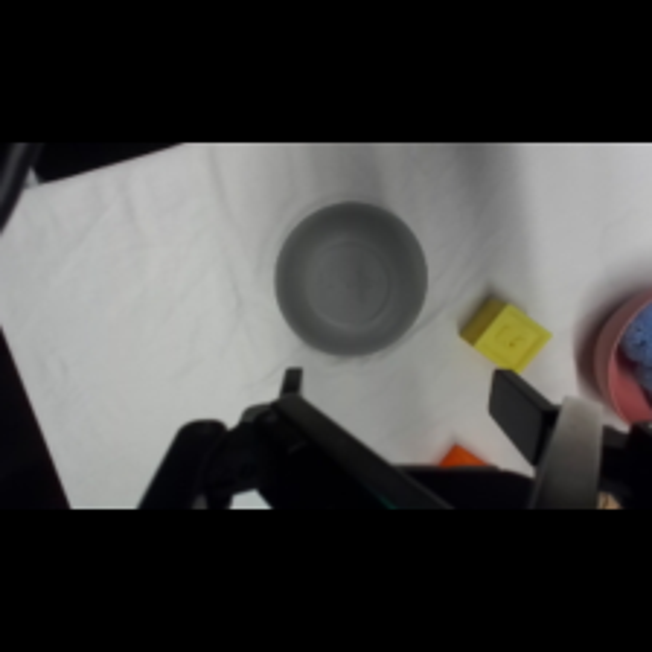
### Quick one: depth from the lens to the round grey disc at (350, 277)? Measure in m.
0.346 meters.

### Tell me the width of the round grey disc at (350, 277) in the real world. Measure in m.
0.162 meters.

